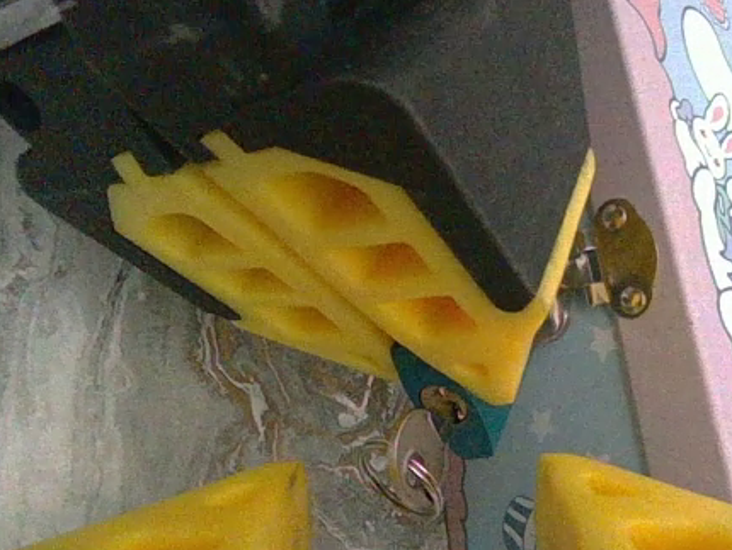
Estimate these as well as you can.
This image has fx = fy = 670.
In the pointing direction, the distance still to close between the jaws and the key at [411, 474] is 4.8 cm.
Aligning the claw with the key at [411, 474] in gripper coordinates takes 0.2 cm to the left and 4.4 cm down.
